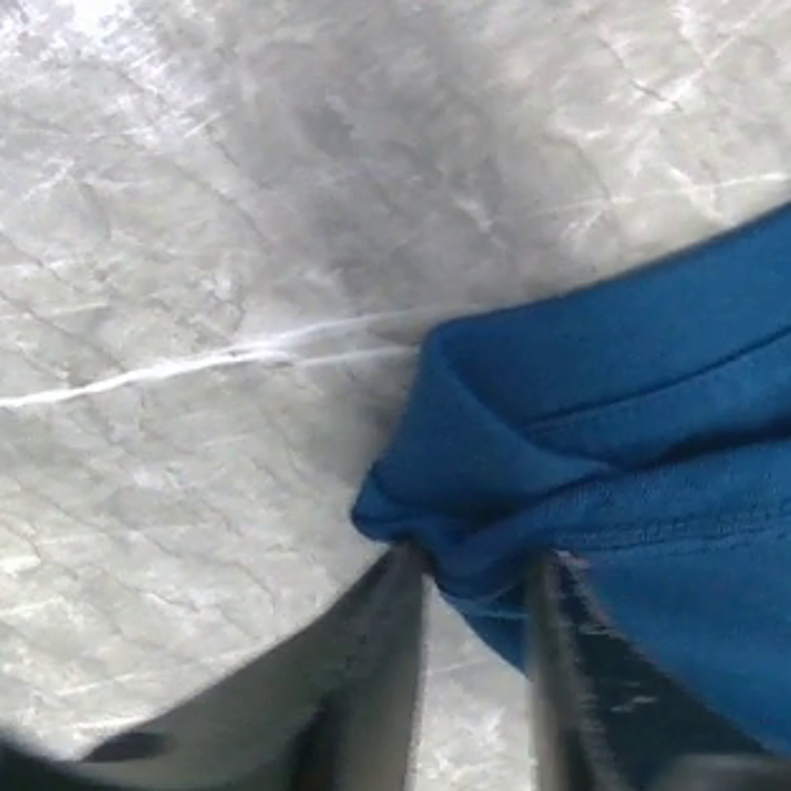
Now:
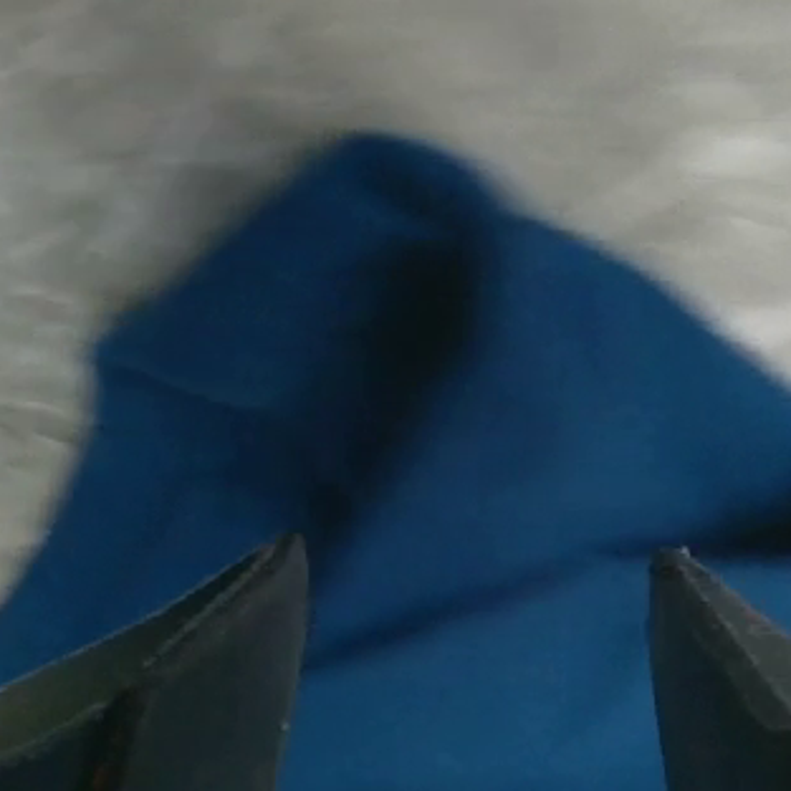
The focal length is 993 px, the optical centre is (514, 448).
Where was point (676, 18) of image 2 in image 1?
out of view
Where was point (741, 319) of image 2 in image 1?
out of view
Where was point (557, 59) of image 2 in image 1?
out of view
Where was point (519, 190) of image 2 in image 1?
out of view
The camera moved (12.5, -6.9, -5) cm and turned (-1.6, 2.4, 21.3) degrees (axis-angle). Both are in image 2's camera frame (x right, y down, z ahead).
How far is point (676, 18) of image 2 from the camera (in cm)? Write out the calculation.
In image 1: out of view, so can't triangulate
Depth ≈ 18.6 cm
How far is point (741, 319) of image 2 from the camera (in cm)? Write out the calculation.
In image 1: out of view, so can't triangulate
Depth ≈ 23.1 cm
